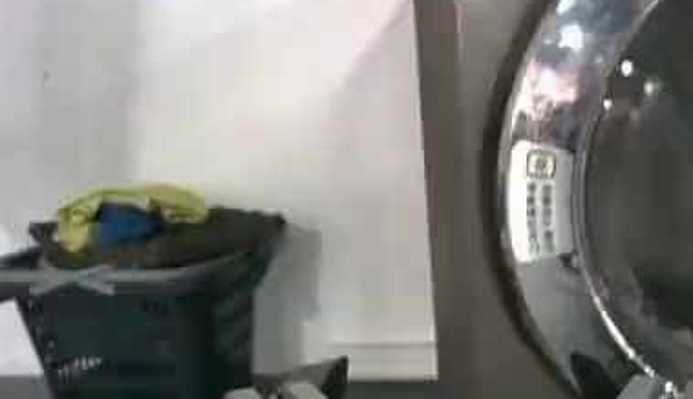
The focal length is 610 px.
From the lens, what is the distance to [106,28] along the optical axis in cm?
135.6

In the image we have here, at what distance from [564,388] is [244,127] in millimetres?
954

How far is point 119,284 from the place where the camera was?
1085 millimetres

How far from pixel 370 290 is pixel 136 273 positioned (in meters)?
0.497

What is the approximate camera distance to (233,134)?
53.02 inches

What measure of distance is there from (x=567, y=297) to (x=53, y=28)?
4.138 ft

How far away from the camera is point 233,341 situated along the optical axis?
1275 mm

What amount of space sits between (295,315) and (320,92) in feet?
1.676

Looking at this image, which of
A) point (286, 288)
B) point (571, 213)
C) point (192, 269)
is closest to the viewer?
point (571, 213)

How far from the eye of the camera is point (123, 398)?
47.37 inches

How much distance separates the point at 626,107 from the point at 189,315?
866 millimetres

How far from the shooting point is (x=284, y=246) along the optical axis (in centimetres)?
138.7

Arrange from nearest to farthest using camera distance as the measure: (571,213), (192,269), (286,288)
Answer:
(571,213) < (192,269) < (286,288)

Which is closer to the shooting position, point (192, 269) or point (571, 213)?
point (571, 213)

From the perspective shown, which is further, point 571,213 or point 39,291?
point 39,291

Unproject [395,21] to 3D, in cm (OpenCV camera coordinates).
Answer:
(10.1, -35.1, 121.1)

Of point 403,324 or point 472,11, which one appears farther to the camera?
point 403,324

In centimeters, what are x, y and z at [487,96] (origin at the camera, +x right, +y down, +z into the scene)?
(12.3, -9.0, 51.8)

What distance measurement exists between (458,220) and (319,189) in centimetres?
79.5

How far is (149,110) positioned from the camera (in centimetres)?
137.6

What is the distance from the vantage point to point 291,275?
1.396 m

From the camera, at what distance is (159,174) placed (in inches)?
55.34

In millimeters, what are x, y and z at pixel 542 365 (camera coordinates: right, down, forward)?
(186, 158, 549)
